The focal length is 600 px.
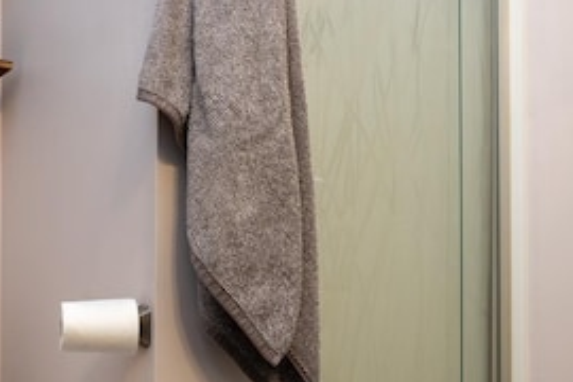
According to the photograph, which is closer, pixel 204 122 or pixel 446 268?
pixel 204 122

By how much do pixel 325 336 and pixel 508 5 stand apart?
902 mm

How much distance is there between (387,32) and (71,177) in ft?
2.19

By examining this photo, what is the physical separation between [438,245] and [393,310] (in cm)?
20

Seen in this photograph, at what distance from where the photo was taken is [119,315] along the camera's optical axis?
2.52 ft

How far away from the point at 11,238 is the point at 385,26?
0.89 metres

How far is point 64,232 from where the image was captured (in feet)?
3.42

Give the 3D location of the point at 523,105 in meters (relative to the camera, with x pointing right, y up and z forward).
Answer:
(0.51, 0.18, 1.50)

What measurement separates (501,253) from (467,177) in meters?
0.19

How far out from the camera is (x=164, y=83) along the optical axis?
774 millimetres

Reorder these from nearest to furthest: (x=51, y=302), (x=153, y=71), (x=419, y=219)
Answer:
(x=153, y=71), (x=51, y=302), (x=419, y=219)

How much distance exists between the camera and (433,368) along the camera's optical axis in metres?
1.31

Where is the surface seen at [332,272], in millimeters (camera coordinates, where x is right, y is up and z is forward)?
(73, -150, 1107)

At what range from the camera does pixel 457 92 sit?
142cm

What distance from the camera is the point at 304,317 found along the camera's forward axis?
0.84 m

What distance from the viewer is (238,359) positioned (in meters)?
0.82

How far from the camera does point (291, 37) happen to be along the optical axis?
866 millimetres

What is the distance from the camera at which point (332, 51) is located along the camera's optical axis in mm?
1137

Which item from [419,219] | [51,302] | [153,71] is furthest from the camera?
[419,219]

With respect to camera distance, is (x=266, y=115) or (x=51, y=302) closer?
(x=266, y=115)

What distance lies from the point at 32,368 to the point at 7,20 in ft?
2.56

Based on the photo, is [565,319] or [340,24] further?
[565,319]

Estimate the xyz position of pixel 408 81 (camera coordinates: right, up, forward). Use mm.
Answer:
(228, 212, 1293)
